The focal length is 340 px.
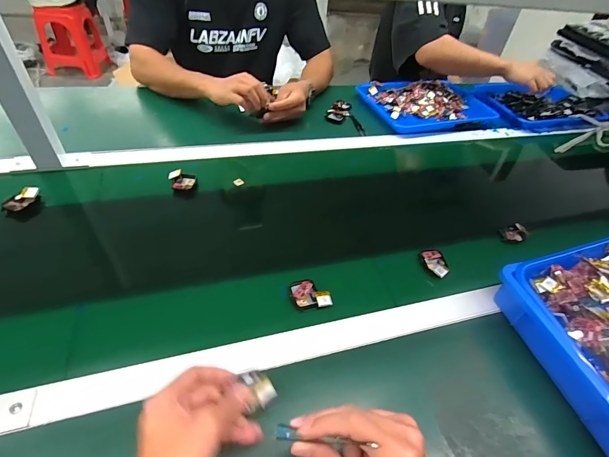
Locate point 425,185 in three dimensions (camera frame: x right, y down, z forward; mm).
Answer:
(441, -155, 1230)

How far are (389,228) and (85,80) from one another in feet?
7.199

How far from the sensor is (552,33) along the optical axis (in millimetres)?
1100

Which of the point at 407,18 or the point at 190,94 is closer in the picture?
the point at 190,94

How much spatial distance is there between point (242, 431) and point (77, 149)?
0.980 meters

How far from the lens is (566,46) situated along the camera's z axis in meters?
1.059

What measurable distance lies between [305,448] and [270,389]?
76 millimetres

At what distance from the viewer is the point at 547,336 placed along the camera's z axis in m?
0.404

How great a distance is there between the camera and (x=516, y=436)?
36.8cm

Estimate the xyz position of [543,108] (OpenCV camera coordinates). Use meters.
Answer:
(0.672, -0.337, 0.942)

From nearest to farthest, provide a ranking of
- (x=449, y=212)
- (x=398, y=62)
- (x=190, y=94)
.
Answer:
(x=190, y=94)
(x=398, y=62)
(x=449, y=212)

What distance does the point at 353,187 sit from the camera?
1297 mm

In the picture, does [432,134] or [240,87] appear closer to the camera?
[240,87]

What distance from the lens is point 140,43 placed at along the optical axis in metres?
0.851

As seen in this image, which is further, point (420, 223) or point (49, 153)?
point (420, 223)

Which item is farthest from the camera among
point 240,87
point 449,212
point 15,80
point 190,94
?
point 449,212

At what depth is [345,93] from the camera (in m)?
0.942

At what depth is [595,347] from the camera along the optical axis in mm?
394

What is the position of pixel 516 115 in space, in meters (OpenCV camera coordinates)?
(0.574, -0.305, 0.910)

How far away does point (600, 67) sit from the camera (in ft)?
3.162

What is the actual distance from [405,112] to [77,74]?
237.3 centimetres

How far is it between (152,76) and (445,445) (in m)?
0.889

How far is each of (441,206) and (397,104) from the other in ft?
1.741
